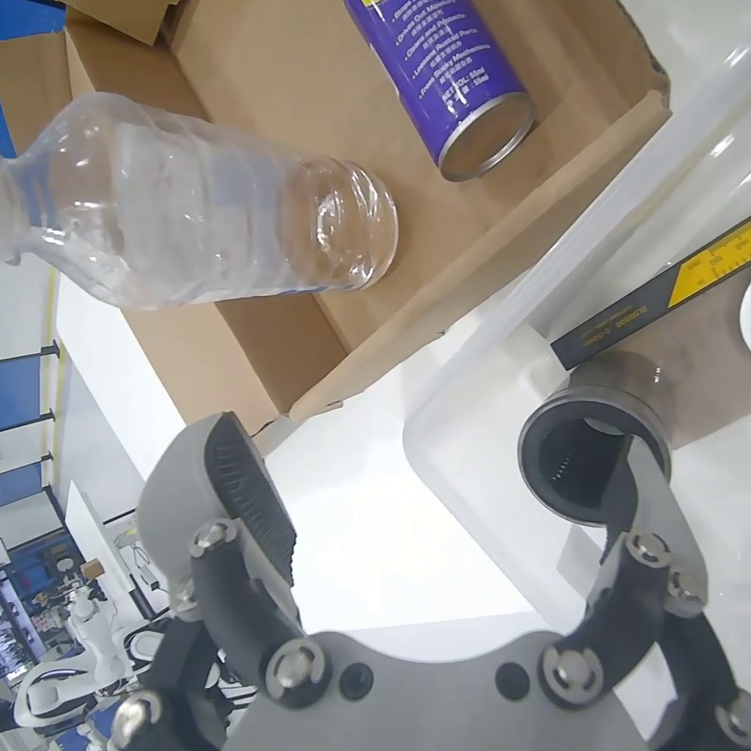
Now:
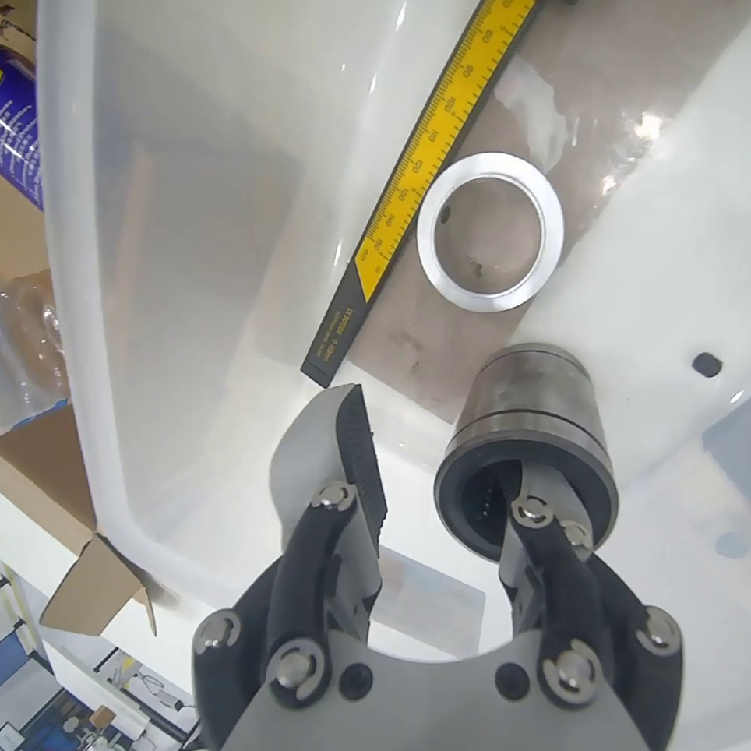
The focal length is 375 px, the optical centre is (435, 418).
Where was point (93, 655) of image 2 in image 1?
[109, 509]
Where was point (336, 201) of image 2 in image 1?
[686, 205]
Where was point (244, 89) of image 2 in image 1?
hidden
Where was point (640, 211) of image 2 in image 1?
out of view
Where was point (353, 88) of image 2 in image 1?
out of view
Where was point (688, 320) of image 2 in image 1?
out of view
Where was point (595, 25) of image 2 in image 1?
out of view
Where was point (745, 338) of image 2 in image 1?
out of view
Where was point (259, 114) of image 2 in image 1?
hidden
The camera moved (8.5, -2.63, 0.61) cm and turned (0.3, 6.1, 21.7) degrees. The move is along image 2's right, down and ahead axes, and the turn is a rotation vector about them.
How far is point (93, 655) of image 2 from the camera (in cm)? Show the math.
Same point in image 1: (109, 509)
Lens distortion: too large to triangulate
Depth by eye ≈ 315.0 cm
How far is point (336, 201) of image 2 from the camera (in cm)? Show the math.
Same point in image 1: (686, 205)
Lens distortion: too large to triangulate
Depth by eye ≈ 14.4 cm
